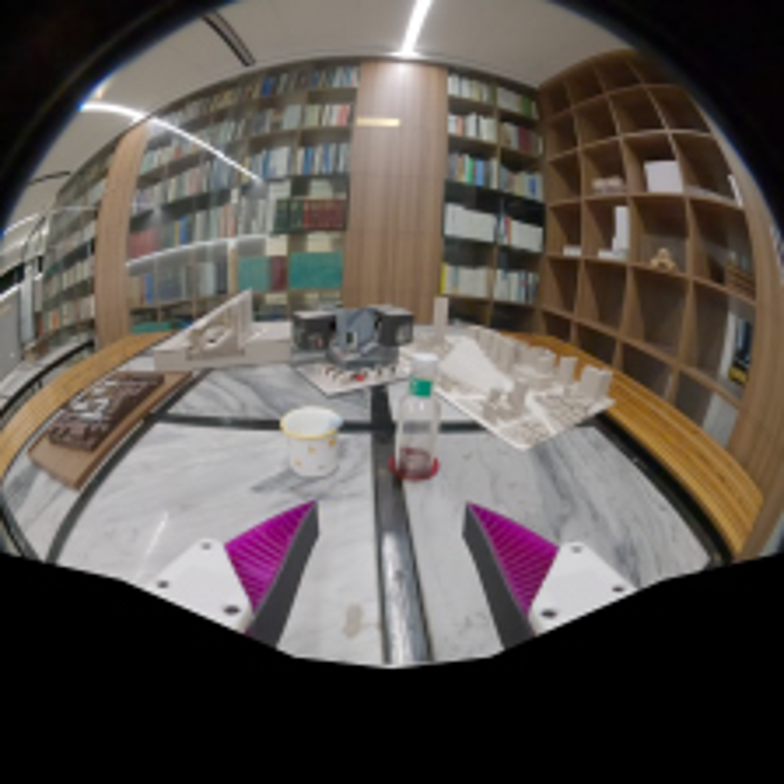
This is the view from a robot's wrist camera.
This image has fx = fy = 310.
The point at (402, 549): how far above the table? Relative to the table, the height of the point at (402, 549) is 0.0 centimetres.
